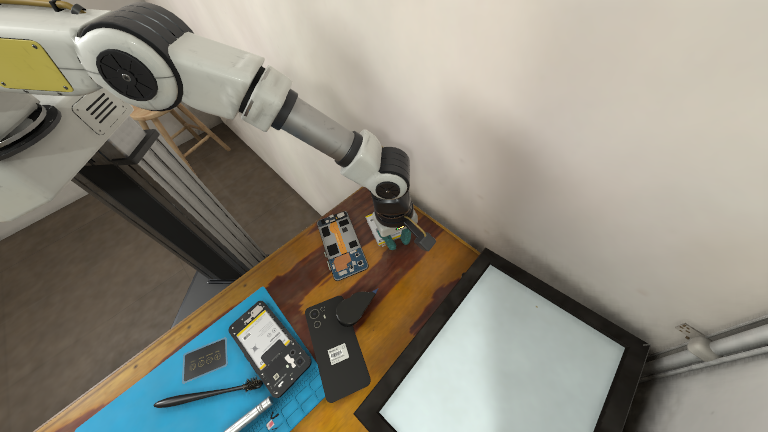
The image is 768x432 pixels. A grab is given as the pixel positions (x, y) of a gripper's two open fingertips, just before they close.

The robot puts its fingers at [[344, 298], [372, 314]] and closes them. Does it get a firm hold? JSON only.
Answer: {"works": true}

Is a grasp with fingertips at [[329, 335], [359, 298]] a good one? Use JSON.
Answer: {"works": false, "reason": "finger_hits_object"}

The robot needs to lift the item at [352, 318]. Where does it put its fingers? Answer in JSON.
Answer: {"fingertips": [[341, 327], [367, 290]]}

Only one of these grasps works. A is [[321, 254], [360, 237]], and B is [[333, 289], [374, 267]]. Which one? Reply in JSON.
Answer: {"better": "A", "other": "slips"}

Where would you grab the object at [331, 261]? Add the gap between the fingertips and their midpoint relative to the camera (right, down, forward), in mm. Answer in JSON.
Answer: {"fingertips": [[320, 250], [359, 235]], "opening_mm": 90, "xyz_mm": [-94, 59, 635]}

